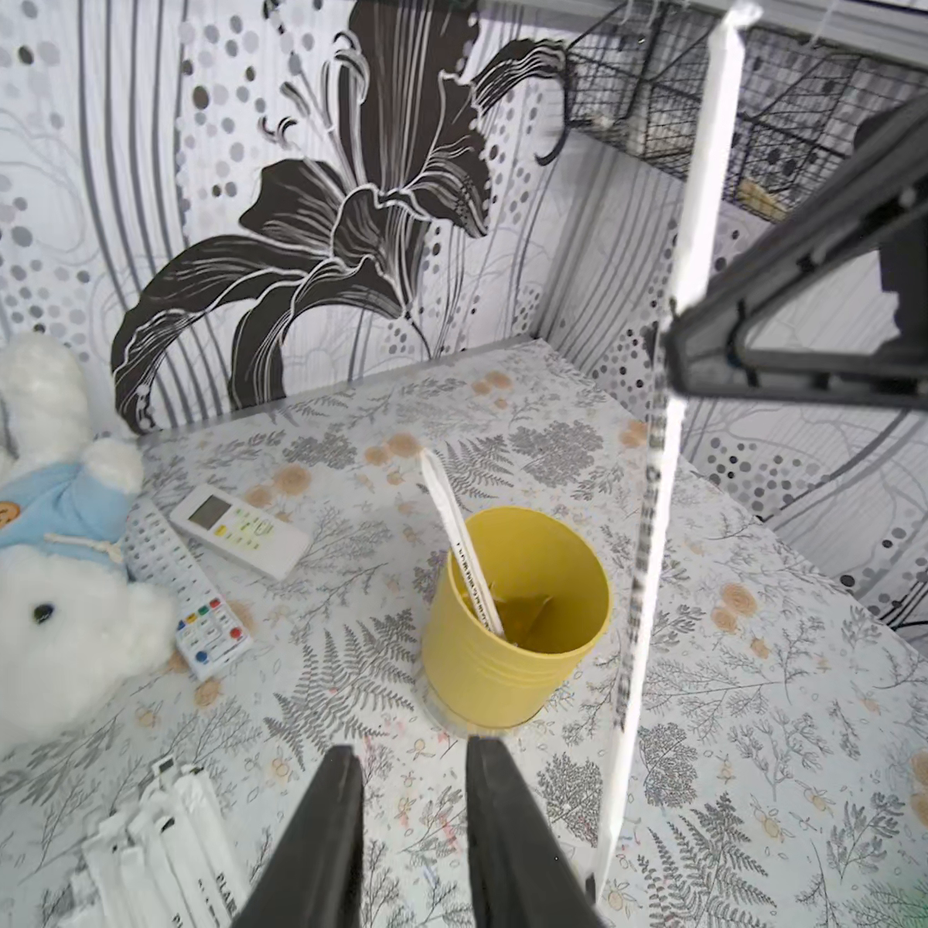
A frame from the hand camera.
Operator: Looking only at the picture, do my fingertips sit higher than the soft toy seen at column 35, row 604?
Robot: Nope
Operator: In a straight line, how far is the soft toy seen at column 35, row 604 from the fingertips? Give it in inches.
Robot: 13.8 inches
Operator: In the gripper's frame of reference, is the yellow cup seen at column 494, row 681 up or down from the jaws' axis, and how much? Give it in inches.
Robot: 7.3 inches down
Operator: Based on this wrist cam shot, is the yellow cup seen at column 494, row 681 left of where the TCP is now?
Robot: Nope
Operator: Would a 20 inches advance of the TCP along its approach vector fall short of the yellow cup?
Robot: Nope
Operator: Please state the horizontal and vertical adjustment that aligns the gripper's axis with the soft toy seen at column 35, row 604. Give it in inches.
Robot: 9.6 inches left and 5.6 inches down
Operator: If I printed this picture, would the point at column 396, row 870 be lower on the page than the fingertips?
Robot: Yep
